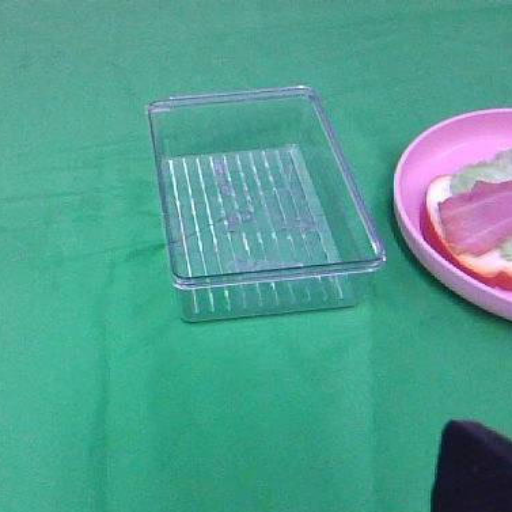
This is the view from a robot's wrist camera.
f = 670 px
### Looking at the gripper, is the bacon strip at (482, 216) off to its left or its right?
Confirmed: right.

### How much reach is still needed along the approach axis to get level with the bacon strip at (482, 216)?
Roughly 13.5 inches ahead of the tips.

